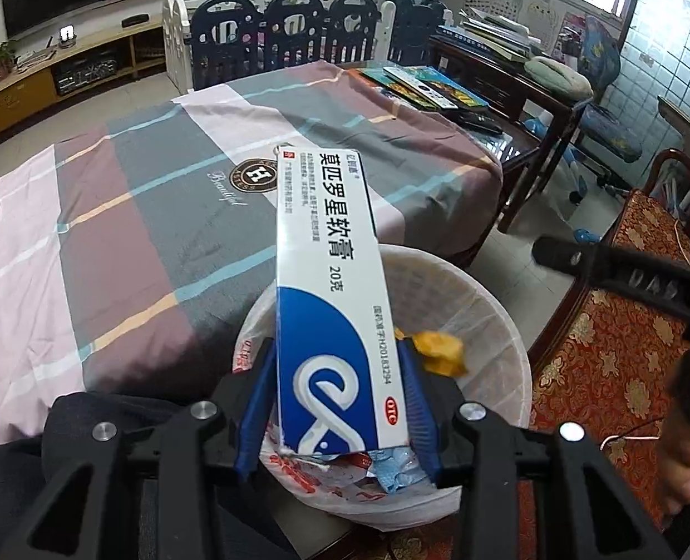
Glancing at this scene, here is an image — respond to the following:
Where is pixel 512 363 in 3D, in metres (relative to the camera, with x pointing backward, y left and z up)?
(-0.318, -0.174, -0.089)

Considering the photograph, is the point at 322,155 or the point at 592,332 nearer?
the point at 322,155

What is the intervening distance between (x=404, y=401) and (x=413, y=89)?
0.70 metres

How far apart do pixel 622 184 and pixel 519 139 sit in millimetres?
1684

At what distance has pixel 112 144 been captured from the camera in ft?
1.53

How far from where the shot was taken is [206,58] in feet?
4.21

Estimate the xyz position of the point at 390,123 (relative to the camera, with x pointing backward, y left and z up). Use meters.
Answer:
(-0.592, -0.087, 0.294)

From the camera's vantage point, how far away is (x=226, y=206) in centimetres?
40.3

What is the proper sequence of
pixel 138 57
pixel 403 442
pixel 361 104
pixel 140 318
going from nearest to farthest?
pixel 403 442 → pixel 140 318 → pixel 361 104 → pixel 138 57

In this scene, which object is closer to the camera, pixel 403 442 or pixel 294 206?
pixel 403 442

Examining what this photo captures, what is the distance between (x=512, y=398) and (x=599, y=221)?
5.300 feet

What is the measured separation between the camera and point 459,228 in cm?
55.1

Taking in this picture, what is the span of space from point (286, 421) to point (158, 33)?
8.491 ft

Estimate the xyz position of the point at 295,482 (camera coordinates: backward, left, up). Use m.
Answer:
(-0.223, 0.036, -0.153)

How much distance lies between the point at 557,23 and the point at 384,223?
11.490ft

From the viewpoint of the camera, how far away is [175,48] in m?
1.37

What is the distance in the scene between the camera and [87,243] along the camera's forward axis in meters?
0.34

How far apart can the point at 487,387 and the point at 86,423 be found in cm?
37.8

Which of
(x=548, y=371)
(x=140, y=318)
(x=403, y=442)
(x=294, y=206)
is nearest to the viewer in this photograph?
(x=403, y=442)

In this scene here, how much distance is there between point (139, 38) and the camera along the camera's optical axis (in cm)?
153.9

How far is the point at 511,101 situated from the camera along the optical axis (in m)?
0.88

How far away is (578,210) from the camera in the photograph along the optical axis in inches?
54.64

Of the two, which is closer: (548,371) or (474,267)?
(548,371)
